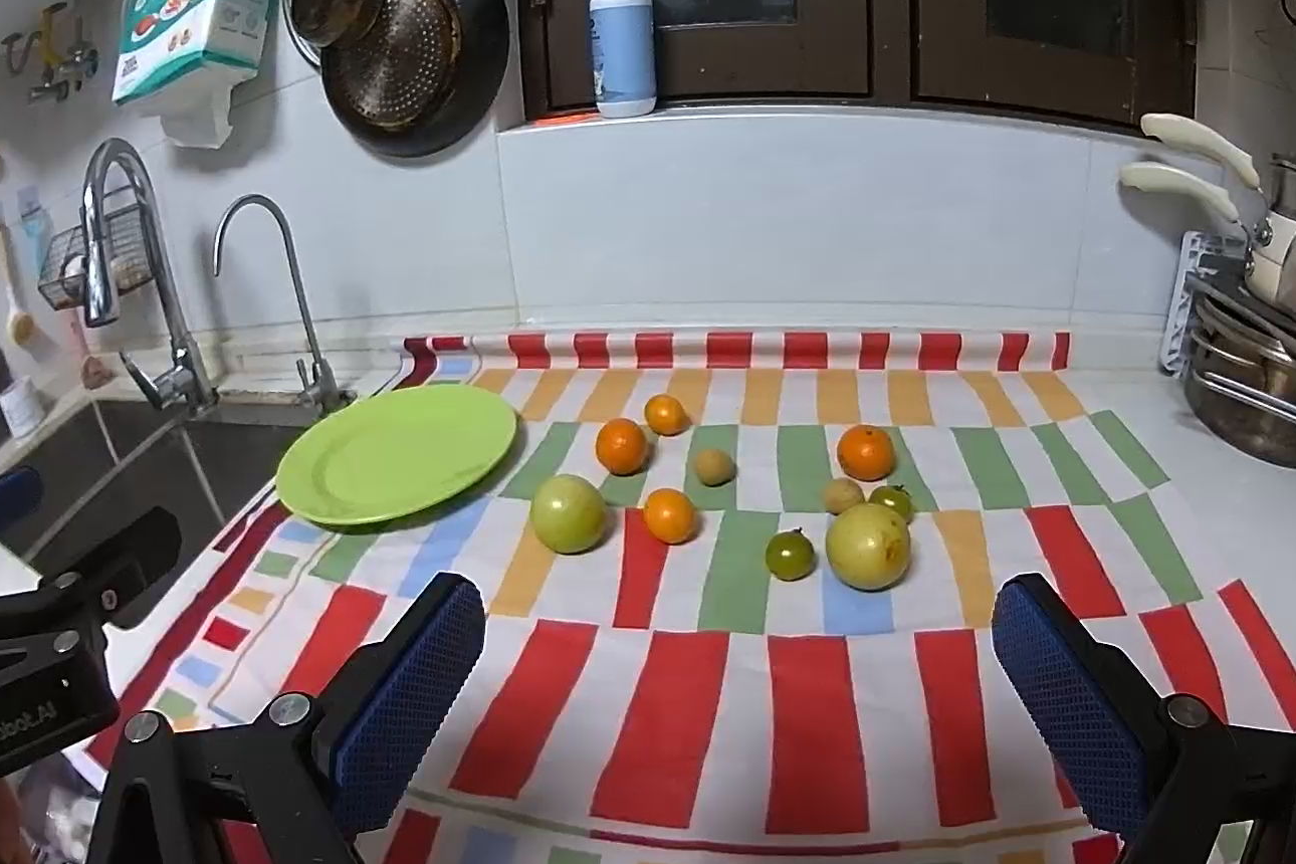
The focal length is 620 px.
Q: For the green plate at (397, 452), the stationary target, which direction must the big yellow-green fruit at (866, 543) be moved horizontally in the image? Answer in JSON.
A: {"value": "left"}
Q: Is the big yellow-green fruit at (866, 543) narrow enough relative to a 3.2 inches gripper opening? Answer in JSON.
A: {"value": true}
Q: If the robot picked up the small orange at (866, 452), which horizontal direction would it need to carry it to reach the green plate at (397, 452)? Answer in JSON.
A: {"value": "left"}
